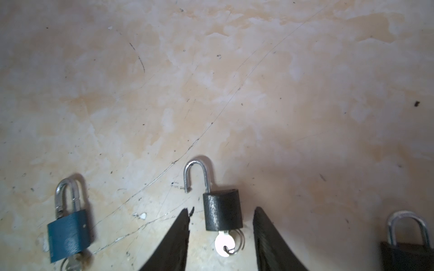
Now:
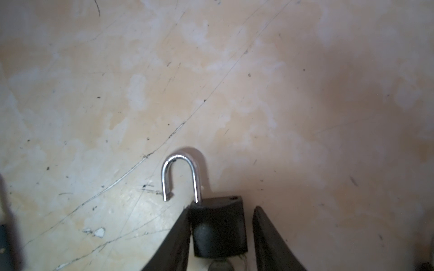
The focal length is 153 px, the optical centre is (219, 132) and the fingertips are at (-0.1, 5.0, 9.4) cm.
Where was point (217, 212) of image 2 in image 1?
[220, 198]
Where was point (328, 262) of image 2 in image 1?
[306, 240]
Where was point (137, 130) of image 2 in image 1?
[168, 145]
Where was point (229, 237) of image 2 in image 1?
[229, 216]
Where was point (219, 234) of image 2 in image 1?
[222, 214]
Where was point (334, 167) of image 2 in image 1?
[307, 167]
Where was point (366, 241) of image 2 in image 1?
[336, 224]
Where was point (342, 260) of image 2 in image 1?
[317, 239]
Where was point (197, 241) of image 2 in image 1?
[207, 219]
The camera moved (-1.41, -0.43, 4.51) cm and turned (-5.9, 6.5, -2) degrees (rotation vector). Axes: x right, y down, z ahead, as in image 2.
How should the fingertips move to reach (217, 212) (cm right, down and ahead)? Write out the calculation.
Same point in image 1: (220, 198)
Lens distortion: small
Without the rotation = (220, 198) rotated by (5.9, -6.5, 2) degrees = (201, 180)
Shift in y = 180 - 212 = -32 px
Pixels from centre = 180 - 132 = 48 px
Depth = (focal length * move down - pixels from centre * move ahead) / shift = (153 * (-0.43) - 48 * 4.51) / (-32) = (-65.79 - 216.48) / (-32) = -282.27 / (-32) = 8.8 cm
Right of the camera ≈ -0.1 cm
Down from the camera ≈ 4.4 cm
From the fingertips = (right, down, depth) - fingertips = (-0.1, 4.4, 8.8) - (-0.1, 5.0, 9.4) = (0.0, -0.6, -0.6) cm
Between the fingers? yes
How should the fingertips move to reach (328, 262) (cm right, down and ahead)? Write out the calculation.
Same point in image 1: (306, 240)
Lens distortion: small
Without the rotation = (306, 240) rotated by (5.9, -6.5, 2) degrees = (277, 215)
Shift in x = 277 - 328 = -51 px
Pixels from centre = 277 - 219 = 58 px
Depth = (focal length * move right - pixels from centre * move ahead) / shift = (153 * (-1.41) - 58 * 4.51) / (-51) = (-215.73 - 261.58) / (-51) = -477.31 / (-51) = 9.4 cm
Right of the camera ≈ 6.7 cm
Down from the camera ≈ 7.5 cm
From the fingertips = (right, down, depth) - fingertips = (6.7, 7.5, 9.4) - (-0.1, 5.0, 9.4) = (6.8, 2.5, 0.0) cm
Between the fingers? no
